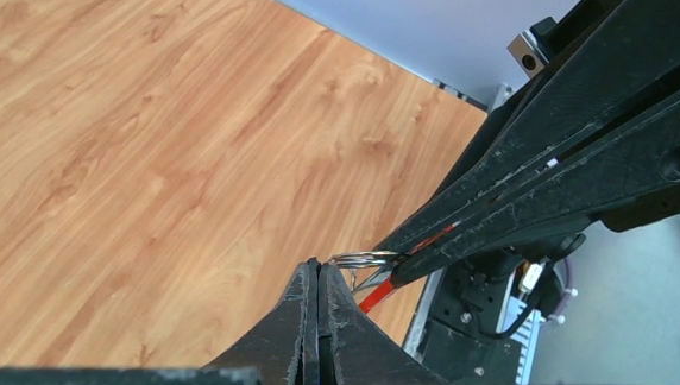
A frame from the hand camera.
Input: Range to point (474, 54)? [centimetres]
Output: 75.9 cm
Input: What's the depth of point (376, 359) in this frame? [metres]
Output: 0.080 m
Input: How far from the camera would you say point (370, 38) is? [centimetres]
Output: 80.6 cm
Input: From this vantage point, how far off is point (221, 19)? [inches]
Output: 27.0 in
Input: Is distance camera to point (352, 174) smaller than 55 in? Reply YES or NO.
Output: YES
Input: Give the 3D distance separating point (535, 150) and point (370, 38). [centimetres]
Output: 70.9 cm
